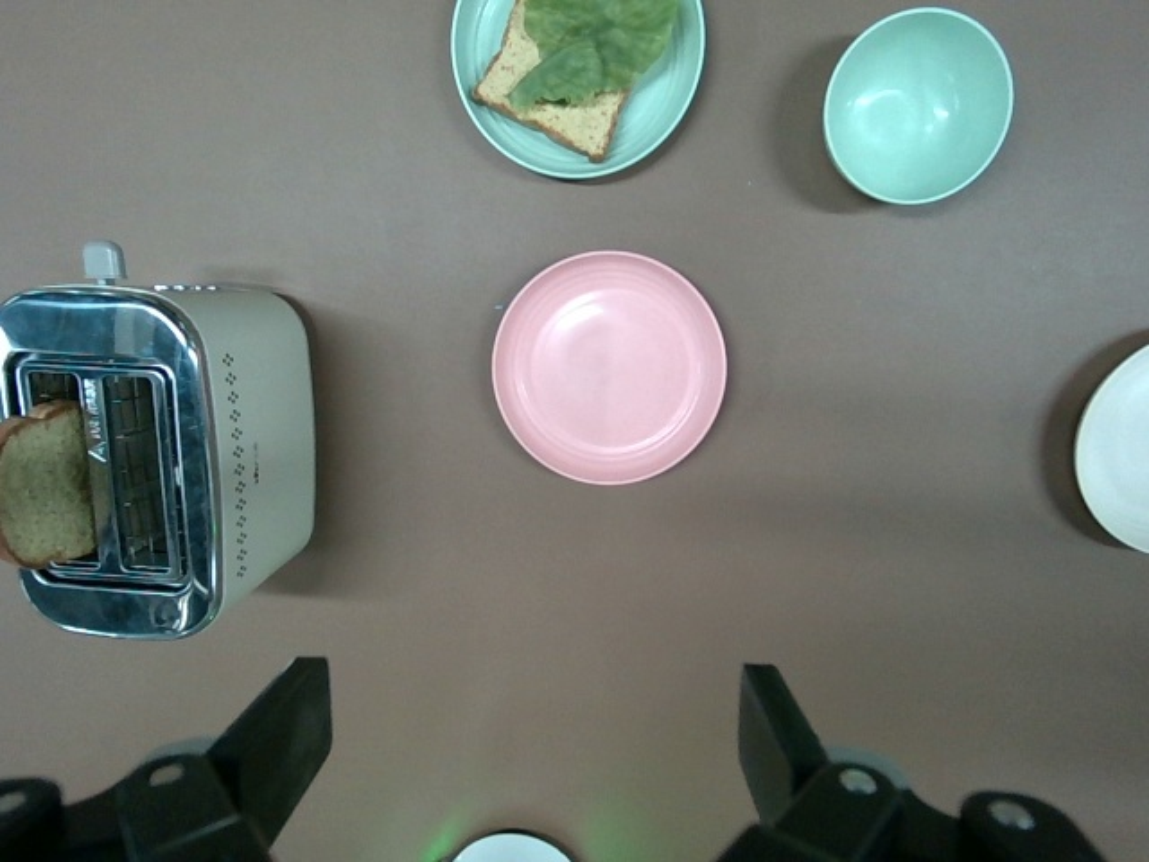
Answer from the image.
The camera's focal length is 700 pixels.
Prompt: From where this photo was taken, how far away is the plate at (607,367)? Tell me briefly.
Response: The plate at (607,367) has a depth from the camera of 612 millimeters.

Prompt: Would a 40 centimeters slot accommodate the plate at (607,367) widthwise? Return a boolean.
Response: true

